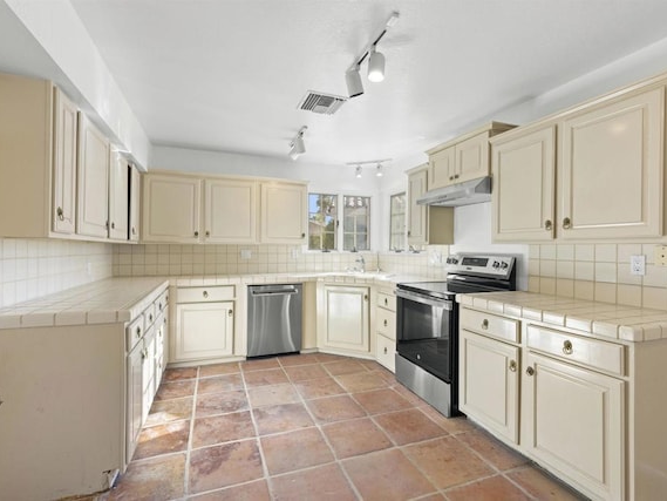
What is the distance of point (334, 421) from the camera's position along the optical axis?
2.45m

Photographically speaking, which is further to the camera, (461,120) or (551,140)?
(461,120)

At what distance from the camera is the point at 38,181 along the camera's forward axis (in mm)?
1615

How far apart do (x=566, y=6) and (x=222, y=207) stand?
3.24m

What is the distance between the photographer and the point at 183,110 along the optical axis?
2.88 metres

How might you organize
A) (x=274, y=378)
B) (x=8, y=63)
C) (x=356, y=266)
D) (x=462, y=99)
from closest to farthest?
(x=8, y=63)
(x=462, y=99)
(x=274, y=378)
(x=356, y=266)

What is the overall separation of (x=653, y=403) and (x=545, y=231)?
993 millimetres

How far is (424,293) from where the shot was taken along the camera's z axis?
9.08 feet

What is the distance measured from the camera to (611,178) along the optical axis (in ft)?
5.84

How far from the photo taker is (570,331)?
66.5 inches

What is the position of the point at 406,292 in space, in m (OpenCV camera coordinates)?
(0.63, 0.37, 3.04)

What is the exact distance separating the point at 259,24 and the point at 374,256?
348cm

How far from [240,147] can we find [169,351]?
2267 mm

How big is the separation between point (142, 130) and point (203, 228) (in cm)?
107

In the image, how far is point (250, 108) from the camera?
282cm

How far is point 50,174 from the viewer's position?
163 centimetres

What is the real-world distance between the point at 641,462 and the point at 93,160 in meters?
3.19

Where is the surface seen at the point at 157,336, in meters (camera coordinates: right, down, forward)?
(-1.39, 0.67, 2.77)

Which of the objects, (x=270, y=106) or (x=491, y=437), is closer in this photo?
(x=491, y=437)

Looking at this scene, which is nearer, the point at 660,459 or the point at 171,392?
the point at 660,459

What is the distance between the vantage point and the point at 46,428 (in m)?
1.67

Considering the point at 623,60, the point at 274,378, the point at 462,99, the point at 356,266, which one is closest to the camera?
the point at 623,60

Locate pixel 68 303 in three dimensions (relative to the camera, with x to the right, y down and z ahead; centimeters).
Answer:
(-147, 29, 195)
